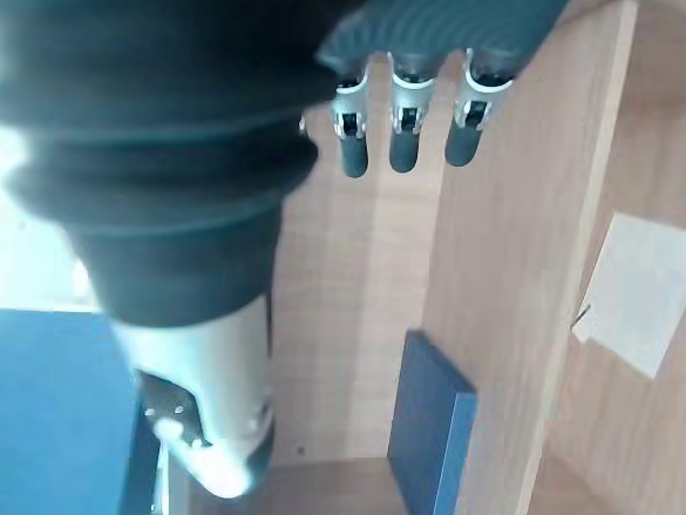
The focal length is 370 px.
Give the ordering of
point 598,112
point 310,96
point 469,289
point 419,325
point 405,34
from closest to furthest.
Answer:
point 310,96 → point 405,34 → point 598,112 → point 469,289 → point 419,325

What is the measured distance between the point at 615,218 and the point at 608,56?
0.393 m

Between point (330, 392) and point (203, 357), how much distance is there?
1.693 ft

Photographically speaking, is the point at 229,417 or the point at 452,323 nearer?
the point at 229,417

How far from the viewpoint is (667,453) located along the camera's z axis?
46.3cm

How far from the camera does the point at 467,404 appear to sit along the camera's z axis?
388mm

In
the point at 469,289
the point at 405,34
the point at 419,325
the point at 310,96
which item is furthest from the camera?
the point at 419,325

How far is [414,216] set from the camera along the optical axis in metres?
0.527

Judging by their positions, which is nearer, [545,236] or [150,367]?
[150,367]

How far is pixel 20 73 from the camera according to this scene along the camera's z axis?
44mm

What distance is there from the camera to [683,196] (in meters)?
0.475

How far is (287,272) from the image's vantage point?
50.6 cm

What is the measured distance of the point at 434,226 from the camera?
1.732ft

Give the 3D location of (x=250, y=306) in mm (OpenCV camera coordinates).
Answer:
(-19, 10, 76)

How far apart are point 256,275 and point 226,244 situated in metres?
0.011

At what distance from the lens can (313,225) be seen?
49.9 cm

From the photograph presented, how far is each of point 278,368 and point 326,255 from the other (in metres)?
0.181

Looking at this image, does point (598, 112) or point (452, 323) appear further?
point (452, 323)

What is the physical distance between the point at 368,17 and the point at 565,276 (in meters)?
0.276

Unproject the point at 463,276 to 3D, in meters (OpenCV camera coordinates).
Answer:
(0.143, 0.023, 0.440)

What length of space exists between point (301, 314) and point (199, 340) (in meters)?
0.456

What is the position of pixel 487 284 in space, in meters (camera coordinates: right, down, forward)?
(0.150, 0.028, 0.387)

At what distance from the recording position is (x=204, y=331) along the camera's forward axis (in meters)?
0.071
